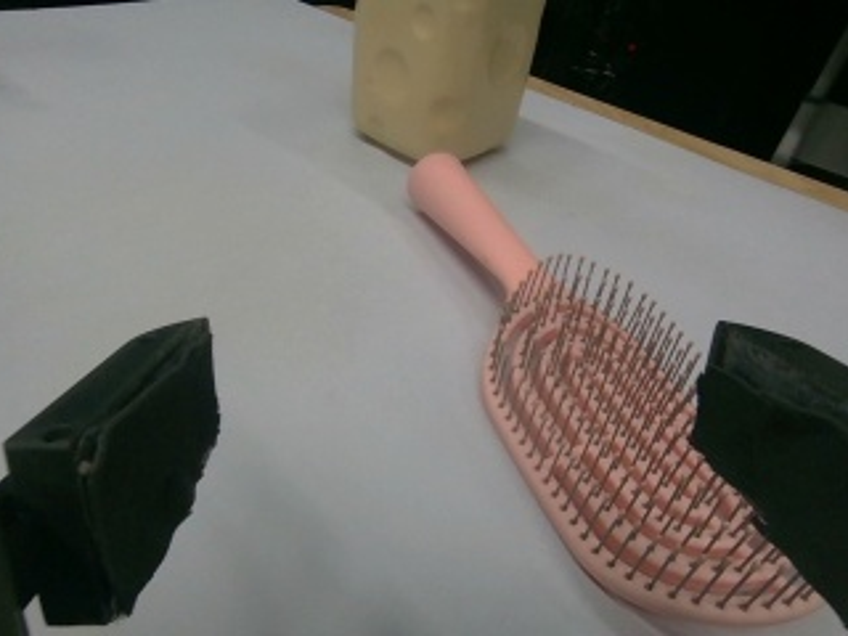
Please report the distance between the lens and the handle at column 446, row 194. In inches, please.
10.4 in
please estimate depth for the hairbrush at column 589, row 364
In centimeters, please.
19.7 cm
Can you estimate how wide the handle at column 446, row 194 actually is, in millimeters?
22 mm
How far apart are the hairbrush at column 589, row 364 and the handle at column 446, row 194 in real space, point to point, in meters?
0.108 m
